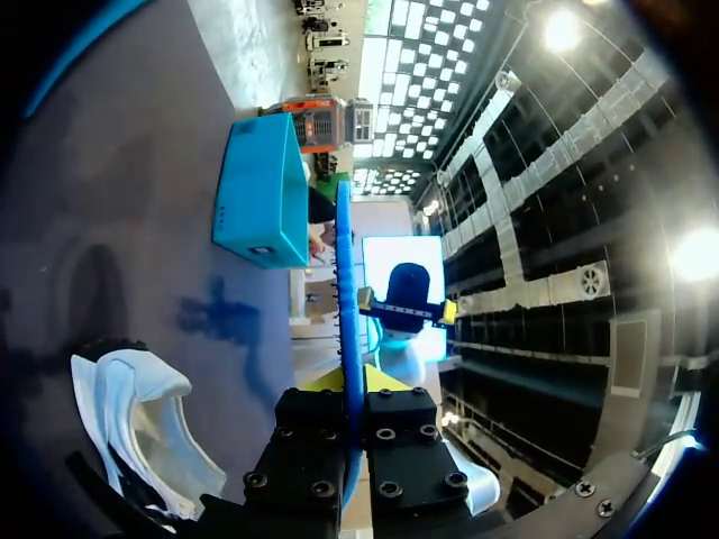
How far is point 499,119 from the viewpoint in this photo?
4363 mm

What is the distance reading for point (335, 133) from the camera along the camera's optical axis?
2.70 meters

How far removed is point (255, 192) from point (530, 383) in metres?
5.50

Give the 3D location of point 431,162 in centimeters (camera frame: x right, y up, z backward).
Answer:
(276.2, 419.1, -781.9)

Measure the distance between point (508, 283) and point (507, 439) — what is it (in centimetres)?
406.6

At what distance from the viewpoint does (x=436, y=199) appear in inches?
319.84

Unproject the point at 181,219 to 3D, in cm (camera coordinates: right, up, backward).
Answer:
(-26.7, 8.4, -28.1)

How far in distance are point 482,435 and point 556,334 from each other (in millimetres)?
3763

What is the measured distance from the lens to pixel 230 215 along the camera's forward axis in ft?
1.28

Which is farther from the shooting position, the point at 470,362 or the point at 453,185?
the point at 453,185

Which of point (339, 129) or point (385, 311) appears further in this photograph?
point (339, 129)

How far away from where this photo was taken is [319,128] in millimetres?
2637

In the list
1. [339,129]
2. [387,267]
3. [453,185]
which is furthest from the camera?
[453,185]

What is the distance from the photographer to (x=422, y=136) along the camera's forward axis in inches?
265.84

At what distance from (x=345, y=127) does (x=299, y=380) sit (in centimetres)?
301.7

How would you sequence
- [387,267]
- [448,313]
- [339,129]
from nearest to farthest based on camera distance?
[448,313] < [387,267] < [339,129]

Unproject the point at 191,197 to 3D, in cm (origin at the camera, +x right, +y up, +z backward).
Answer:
(-27.1, 12.8, -30.4)

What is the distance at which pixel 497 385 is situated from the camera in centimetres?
481.1

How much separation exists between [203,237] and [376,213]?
241.3 centimetres

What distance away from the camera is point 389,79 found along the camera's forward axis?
4850mm

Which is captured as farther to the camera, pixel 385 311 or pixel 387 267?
pixel 387 267

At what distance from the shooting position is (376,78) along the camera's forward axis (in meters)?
4.83

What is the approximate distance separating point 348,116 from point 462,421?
27.085 feet
